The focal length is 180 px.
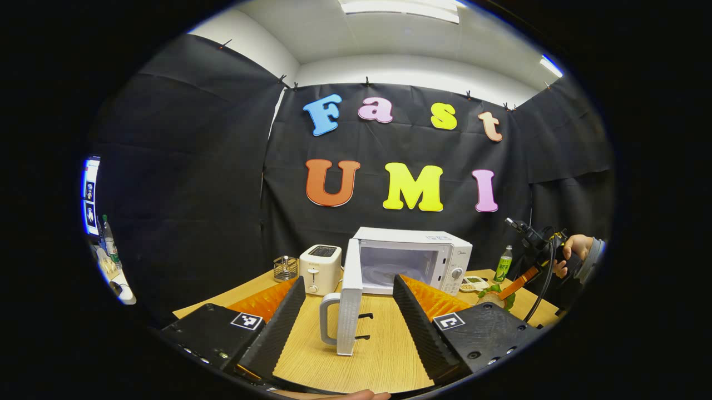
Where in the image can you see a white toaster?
[318, 268]

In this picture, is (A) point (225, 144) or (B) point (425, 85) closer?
(A) point (225, 144)

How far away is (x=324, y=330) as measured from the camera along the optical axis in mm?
226

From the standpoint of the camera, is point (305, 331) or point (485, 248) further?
point (485, 248)

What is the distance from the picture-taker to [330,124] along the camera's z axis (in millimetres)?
985

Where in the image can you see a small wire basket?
(285, 268)

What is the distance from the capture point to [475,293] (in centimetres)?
47.8

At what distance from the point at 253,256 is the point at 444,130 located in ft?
4.614

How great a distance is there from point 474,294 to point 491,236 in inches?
20.30

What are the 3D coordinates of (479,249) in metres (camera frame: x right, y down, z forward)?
(0.725, 0.309, 0.811)

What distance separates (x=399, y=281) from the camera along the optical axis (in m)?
0.134

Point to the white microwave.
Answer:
(411, 260)

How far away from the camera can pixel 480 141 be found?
855mm

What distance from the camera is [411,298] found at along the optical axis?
102 millimetres

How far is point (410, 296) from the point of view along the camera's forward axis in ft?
0.344

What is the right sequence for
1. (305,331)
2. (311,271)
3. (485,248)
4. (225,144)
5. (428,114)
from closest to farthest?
(305,331) → (311,271) → (225,144) → (485,248) → (428,114)

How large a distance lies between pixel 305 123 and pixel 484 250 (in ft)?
4.611

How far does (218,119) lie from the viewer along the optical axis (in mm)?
604

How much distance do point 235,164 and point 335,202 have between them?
584 millimetres

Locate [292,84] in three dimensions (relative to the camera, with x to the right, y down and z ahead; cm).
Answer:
(-46.9, -103.2, 102.5)
